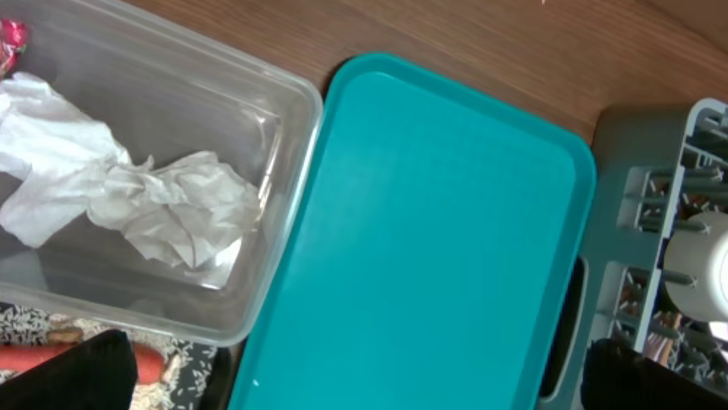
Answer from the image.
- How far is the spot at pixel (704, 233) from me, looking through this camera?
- 0.472 m
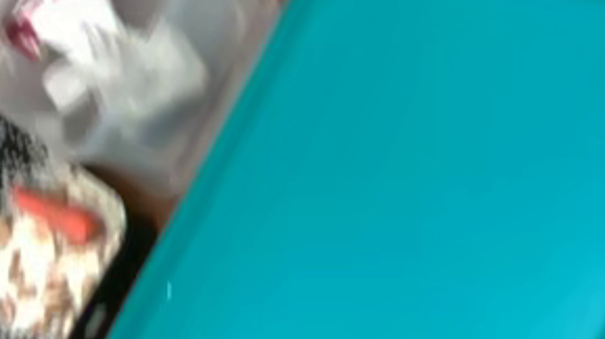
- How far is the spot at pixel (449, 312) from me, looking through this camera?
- 0.404 m
